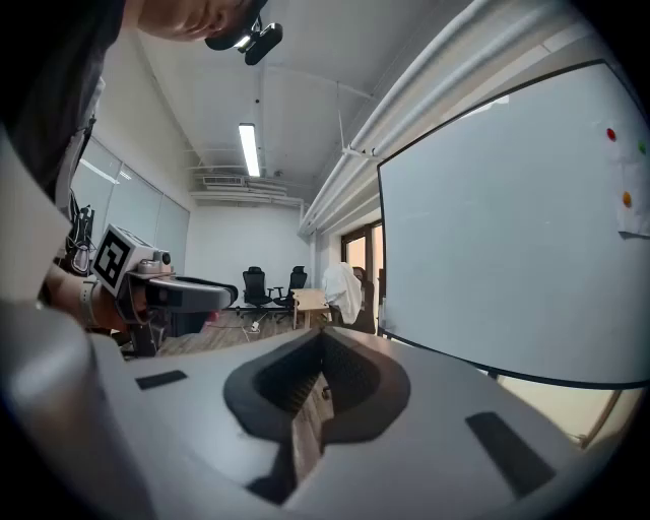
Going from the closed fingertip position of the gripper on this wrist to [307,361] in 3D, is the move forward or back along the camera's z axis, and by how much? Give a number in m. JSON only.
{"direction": "back", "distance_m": 0.021}

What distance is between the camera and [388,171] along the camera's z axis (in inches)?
28.71

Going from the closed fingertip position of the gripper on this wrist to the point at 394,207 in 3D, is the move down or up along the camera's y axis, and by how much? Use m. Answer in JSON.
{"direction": "up", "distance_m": 0.289}

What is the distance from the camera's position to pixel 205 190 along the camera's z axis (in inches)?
116.93

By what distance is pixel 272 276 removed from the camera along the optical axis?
3.609m

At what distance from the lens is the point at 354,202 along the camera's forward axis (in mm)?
2096

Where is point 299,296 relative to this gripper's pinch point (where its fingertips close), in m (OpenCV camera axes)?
(-0.383, 0.533, 2.046)

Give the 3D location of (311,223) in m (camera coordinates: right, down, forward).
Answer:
(-0.308, -0.656, 3.135)

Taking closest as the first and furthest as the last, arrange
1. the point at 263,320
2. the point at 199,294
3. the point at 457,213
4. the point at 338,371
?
the point at 338,371 → the point at 199,294 → the point at 457,213 → the point at 263,320

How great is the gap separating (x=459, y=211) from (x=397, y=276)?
0.379 m

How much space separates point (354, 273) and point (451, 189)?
50.14 inches

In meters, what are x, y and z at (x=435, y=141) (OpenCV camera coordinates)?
(0.466, -0.487, 0.482)

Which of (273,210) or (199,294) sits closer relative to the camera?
(199,294)

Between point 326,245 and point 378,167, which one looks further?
point 326,245

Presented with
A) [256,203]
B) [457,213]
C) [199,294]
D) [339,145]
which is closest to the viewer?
[199,294]

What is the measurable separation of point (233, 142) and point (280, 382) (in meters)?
3.285

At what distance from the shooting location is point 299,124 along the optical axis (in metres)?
1.908

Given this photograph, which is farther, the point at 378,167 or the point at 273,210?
the point at 273,210

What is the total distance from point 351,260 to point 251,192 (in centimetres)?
275.0

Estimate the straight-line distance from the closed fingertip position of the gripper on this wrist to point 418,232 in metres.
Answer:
0.642

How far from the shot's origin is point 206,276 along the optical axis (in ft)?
10.113

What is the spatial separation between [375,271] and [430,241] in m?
1.733

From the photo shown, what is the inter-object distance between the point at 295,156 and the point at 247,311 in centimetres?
353.3

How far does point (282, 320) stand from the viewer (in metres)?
2.959

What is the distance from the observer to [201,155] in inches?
87.02

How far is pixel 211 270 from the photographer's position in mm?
3144

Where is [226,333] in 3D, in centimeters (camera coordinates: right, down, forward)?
(-166.1, 131.2, 214.8)
